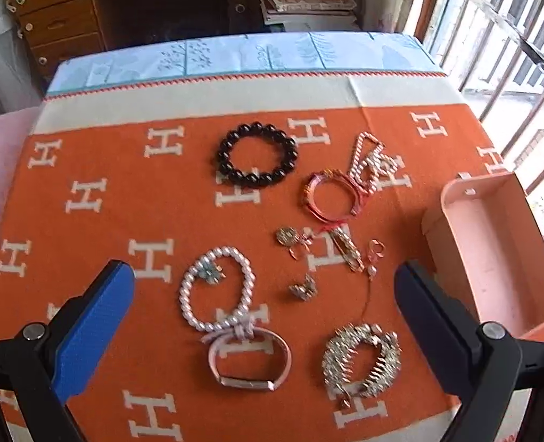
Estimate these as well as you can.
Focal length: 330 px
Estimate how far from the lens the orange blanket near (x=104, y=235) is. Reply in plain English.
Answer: Estimated at 31.0 centimeters.
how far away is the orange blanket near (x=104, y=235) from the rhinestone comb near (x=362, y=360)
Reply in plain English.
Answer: ~27.8 centimeters
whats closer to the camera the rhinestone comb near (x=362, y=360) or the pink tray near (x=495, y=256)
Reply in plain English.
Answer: The rhinestone comb is closest.
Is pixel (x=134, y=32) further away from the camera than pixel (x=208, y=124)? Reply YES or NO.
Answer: YES
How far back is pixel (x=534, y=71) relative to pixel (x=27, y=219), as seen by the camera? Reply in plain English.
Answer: Close to 88.3 centimeters.
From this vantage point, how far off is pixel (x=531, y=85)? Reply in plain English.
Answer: Looks like 127.6 centimeters.
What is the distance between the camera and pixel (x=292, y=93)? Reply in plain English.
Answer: 41.4 centimeters or so.
